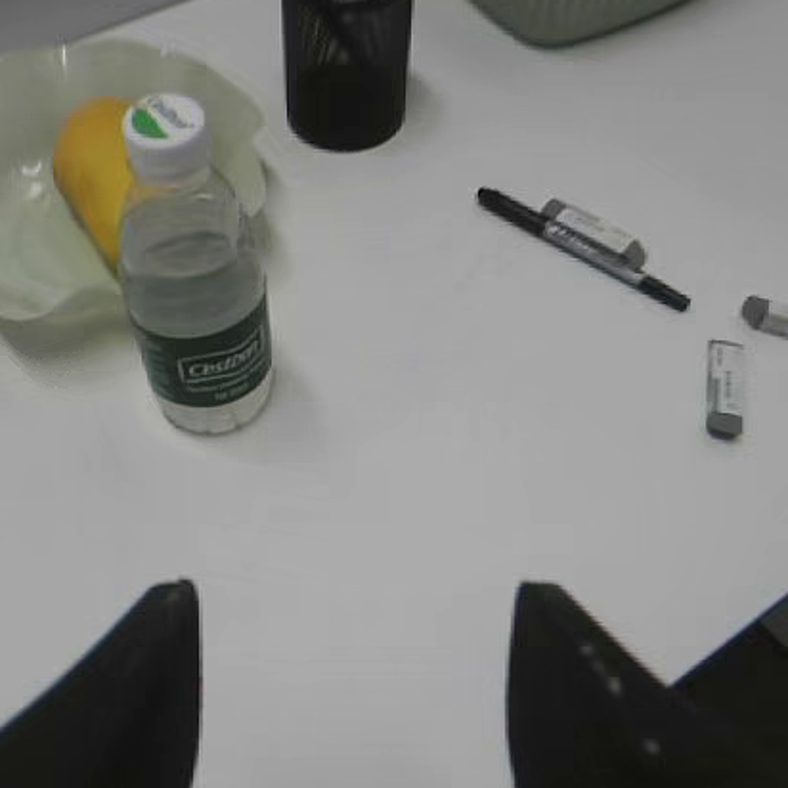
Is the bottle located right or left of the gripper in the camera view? left
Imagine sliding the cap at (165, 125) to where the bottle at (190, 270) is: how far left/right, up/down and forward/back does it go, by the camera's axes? right by 0.004 metres, then down by 0.049 metres, then forward by 0.037 metres
